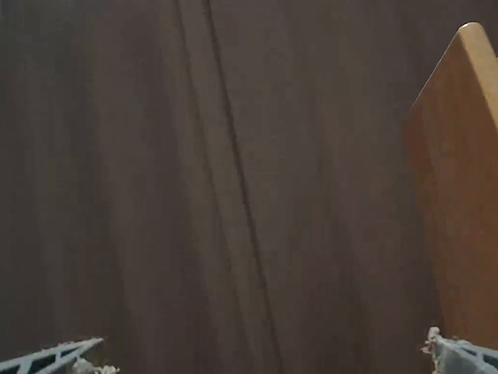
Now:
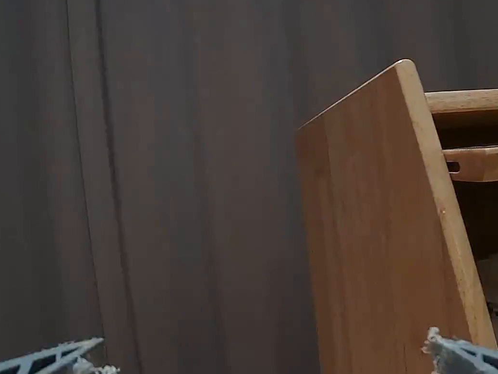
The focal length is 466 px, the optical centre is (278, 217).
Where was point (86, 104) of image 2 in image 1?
[212, 129]
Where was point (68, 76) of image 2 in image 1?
[194, 105]
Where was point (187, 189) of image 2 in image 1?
[315, 198]
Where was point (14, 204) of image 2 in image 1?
[158, 228]
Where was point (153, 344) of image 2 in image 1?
[295, 354]
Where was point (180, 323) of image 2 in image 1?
[319, 333]
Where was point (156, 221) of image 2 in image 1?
[288, 233]
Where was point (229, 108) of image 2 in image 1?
[349, 112]
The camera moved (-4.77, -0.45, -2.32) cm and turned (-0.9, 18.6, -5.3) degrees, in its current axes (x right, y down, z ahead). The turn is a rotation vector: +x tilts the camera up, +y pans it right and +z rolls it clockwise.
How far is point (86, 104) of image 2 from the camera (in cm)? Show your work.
Match in image 1: (212, 129)
Lens distortion: too large to triangulate
Depth ≈ 101.8 cm
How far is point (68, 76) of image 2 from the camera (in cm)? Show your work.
Match in image 1: (194, 105)
Lens distortion: too large to triangulate
Depth ≈ 101.5 cm
